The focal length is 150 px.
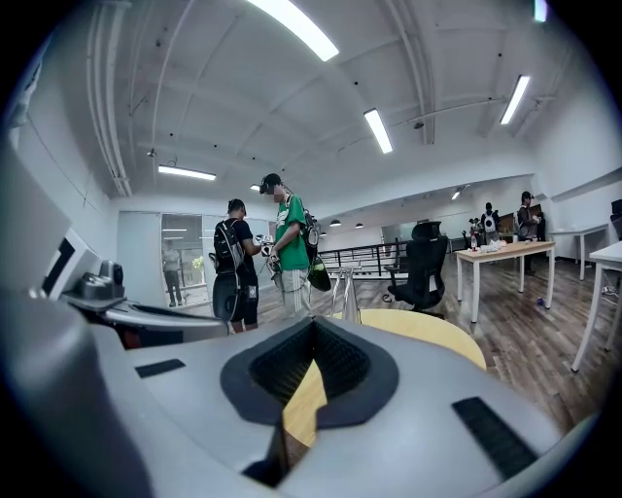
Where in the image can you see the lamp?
(346, 290)

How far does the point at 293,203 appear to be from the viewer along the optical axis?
1.20 meters

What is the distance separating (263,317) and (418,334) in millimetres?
2386

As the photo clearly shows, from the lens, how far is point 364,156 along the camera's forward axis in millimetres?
3591

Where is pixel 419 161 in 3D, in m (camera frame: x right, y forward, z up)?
(2.709, 2.913, 2.116)

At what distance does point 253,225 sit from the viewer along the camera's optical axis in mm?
4568

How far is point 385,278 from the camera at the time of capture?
3.57m

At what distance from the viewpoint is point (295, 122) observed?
8.434 ft

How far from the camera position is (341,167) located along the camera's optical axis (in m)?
4.20

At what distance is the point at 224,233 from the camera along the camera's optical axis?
46.85 inches

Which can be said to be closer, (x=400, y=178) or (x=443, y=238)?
(x=443, y=238)

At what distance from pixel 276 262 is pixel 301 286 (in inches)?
11.40

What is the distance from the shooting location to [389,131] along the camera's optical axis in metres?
2.59

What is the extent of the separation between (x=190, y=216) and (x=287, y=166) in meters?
3.15

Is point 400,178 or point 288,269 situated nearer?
point 288,269

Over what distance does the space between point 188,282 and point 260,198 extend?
11.453 ft

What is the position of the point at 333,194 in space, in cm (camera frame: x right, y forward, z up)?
(71.9, 461.4, 169.4)

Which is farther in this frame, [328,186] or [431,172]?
[328,186]
